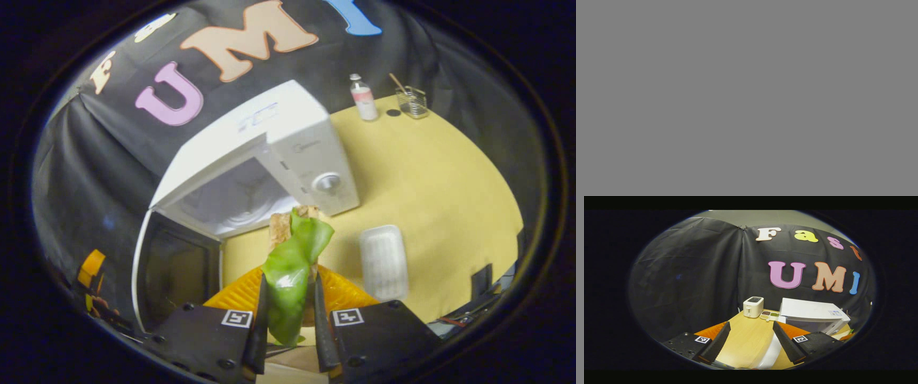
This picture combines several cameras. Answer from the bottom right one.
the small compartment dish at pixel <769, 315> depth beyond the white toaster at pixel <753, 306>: 4.0 in
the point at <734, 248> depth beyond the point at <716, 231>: 8.7 in
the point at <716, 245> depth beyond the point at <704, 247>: 3.3 in
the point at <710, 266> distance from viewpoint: 22.3 in
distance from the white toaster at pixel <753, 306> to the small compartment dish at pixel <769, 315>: 8.2 in
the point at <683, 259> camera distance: 14.9 in
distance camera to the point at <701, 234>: 16.1 in
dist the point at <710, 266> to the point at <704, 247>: 7.3 in
